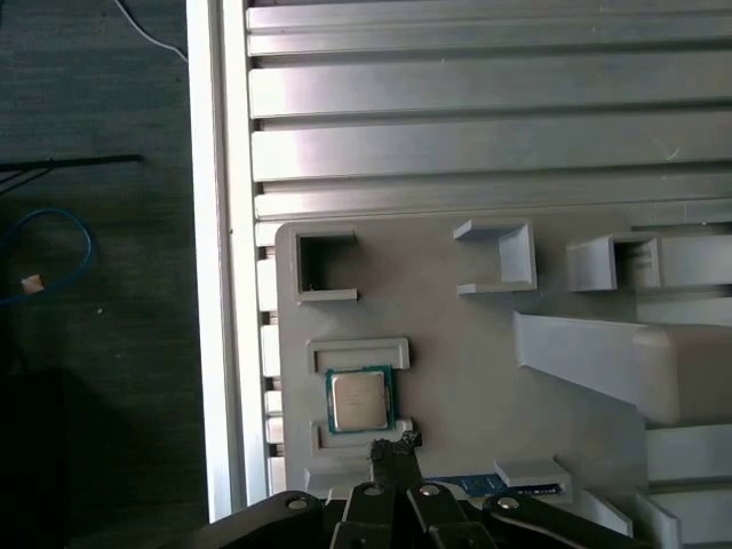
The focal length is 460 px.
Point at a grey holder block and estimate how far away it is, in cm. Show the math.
Position in the image: (621, 260)
Opposite edges: (613, 234), (615, 289)
Size in the image = sqrt((615 - 613)^2 + (289 - 234)^2) = 55 px
Real size ≈ 2.9 cm
Distance = focal length * real size / size in the image = 460 * 2.9 / 55 = 24.3 cm
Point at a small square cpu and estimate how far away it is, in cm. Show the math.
Position in the image: (359, 394)
Opposite edges: (328, 402), (392, 396)
Size in the image = sqrt((392 - 328)^2 + (402 - 396)^2) = 64 px
Real size ≈ 3.7 cm
Distance = focal length * real size / size in the image = 460 * 3.7 / 64 = 26.6 cm
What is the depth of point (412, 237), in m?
0.274
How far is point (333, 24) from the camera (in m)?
0.285
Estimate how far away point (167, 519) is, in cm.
108.6
